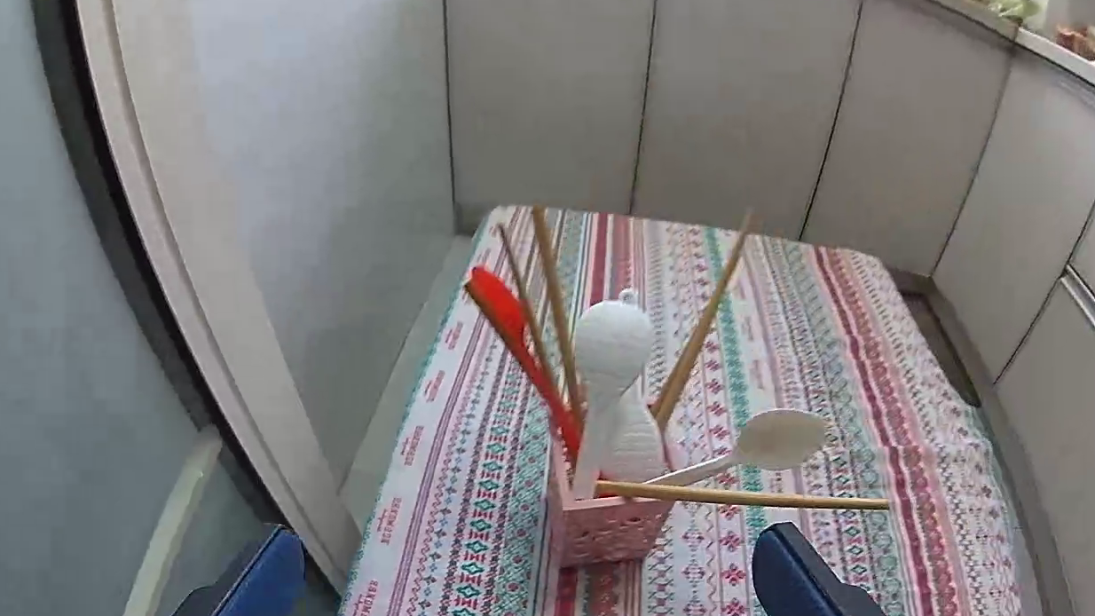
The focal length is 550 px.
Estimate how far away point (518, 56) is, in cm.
94.5
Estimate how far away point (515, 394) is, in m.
0.500
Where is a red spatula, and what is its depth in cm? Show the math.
Pixel: (485, 288)
Endpoints: (475, 267), (580, 438)
Size in pixels = sqrt((580 - 475)^2 + (438 - 267)^2) = 201 px
Real size ≈ 12.2 cm
Depth = focal length * real size / size in pixels = 550 * 12.2 / 201 = 33.4 cm
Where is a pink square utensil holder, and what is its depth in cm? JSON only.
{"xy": [614, 528], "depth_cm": 34.2}
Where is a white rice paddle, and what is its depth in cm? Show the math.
Pixel: (614, 332)
Endpoints: (580, 500), (620, 301)
Size in pixels = sqrt((620 - 580)^2 + (500 - 301)^2) = 203 px
Real size ≈ 12.3 cm
Depth = focal length * real size / size in pixels = 550 * 12.3 / 203 = 33.3 cm
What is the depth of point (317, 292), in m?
0.649
